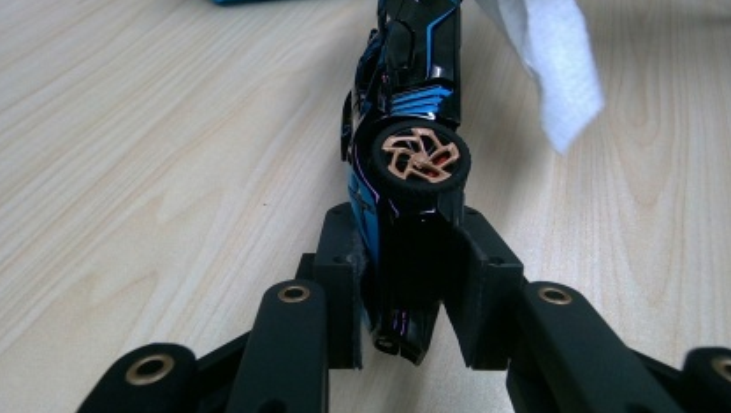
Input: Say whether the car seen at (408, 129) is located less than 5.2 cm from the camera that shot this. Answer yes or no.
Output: No.
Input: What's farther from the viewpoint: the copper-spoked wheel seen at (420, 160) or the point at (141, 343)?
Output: The point at (141, 343).
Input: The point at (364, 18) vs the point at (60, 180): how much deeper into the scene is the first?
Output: 7.5 cm.
